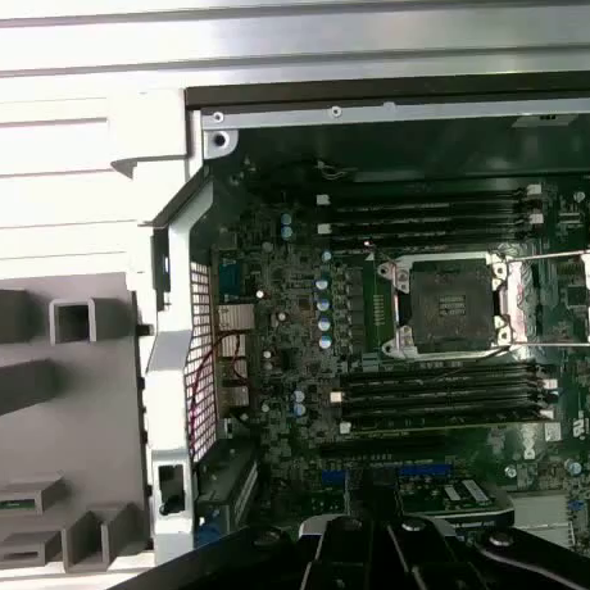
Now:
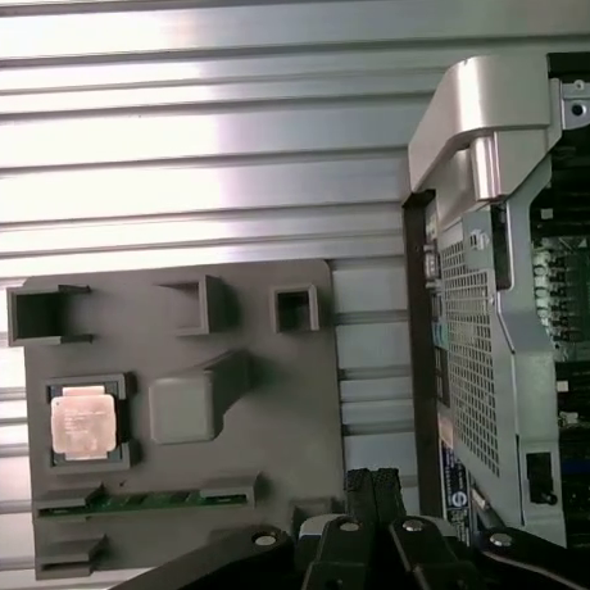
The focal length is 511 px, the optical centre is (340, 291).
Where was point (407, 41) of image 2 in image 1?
[210, 61]
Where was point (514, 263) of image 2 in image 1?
[173, 285]
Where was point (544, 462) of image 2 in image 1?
[177, 474]
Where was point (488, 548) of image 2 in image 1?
on the gripper
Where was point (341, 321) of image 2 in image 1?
[148, 331]
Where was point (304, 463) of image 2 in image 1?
[104, 469]
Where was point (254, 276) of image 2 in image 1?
[58, 289]
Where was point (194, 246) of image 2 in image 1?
[3, 260]
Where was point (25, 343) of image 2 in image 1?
out of view
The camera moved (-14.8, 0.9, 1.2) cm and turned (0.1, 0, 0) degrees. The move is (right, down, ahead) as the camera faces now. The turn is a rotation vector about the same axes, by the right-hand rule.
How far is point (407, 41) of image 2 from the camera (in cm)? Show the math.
Same point in image 1: (210, 61)
Lens distortion: small
With the camera's turn undone = (210, 61) rotated by (-0.1, 0, 0) degrees = (210, 62)
Parallax in x = 210 - 407 = -197 px
Pixels from centre = 210 - 340 = -130 px
Depth = (focal length · move right - pixels from centre · move ahead) / parallax = (511 · (-14.8) - (-130) · 1.2) / (-197) = (-7562.8 - (-156)) / (-197) = -7406.8 / (-197) = 37.6 cm
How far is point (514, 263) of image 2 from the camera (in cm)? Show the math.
Same point in image 1: (173, 285)
Lens distortion: small
With the camera's turn undone = (173, 285) rotated by (-0.1, 0, 0) degrees = (173, 286)
Parallax in x = 173 - 514 = -341 px
Pixels from centre = 173 - 340 = -167 px
Depth = (focal length · move right - pixels from centre · move ahead) / parallax = (511 · (-14.8) - (-167) · 1.2) / (-341) = (-7562.8 - (-200.4)) / (-341) = -7362.4 / (-341) = 21.6 cm
